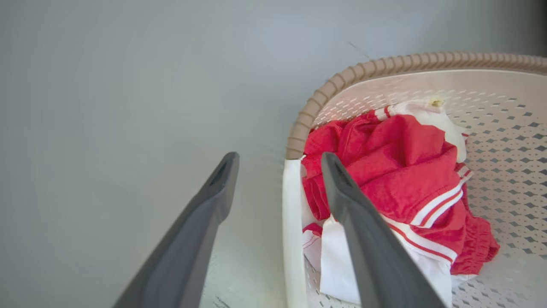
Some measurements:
Does the camera see the spot at (479, 185) at a greater distance than the spot at (457, 278)? Write 1 for yes and 0 for no.
1
From this vantage point, how far off is the spot at (264, 79)? I need it in cm.
Approximately 22.9 cm.
In this picture, how far from the camera is the spot at (306, 228)? I need it in cm.
Its depth is about 20.8 cm.
Compute the depth of the spot at (248, 48) in camera coordinates. I need it in cm.
Its depth is about 22.7 cm.
For this image, is the spot at (475, 190) less than 20 cm away from the camera? Write 1 for yes and 0 for no.
0
Is it more than 13 cm from the camera to the spot at (266, 59)? Write 1 for yes and 0 for no.
1
